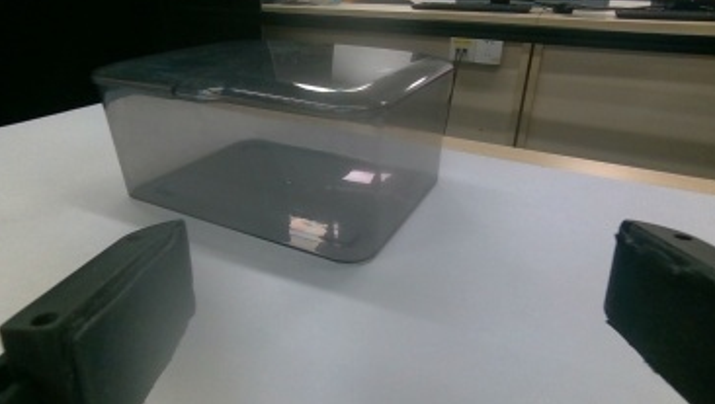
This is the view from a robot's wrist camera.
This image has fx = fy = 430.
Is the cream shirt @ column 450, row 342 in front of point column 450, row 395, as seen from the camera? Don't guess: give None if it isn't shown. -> None
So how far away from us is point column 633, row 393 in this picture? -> Point column 633, row 393 sits 0.186 m from the camera.
